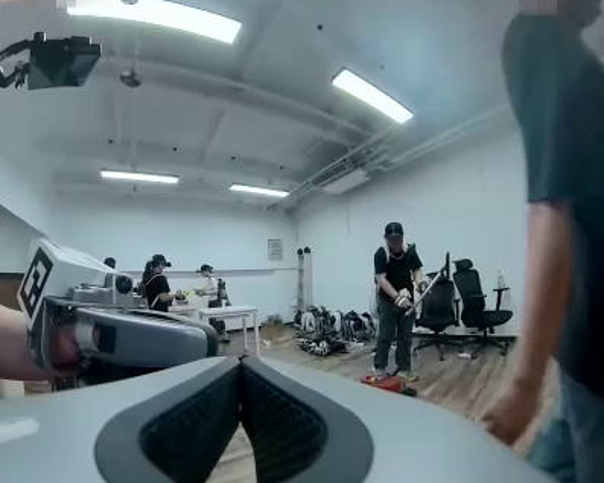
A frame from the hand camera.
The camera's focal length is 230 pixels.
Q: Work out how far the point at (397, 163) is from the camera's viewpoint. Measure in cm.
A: Its depth is about 358.6 centimeters.
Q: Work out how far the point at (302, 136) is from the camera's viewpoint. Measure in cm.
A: Its depth is about 373.5 centimeters.
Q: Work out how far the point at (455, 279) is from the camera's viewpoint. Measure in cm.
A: Its depth is about 283.7 centimeters.
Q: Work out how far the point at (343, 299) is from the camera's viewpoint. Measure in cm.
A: Its depth is about 481.5 centimeters.
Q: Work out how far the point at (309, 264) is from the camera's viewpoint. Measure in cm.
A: Its depth is about 567.4 centimeters.
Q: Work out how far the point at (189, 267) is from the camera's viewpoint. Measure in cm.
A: Its depth is about 425.7 centimeters.
